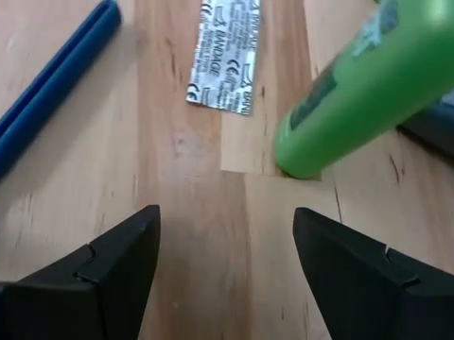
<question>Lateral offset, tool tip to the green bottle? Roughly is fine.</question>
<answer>Roughly 3 centimetres right.</answer>
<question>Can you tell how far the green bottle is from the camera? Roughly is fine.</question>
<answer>It's about 7 centimetres away.</answer>
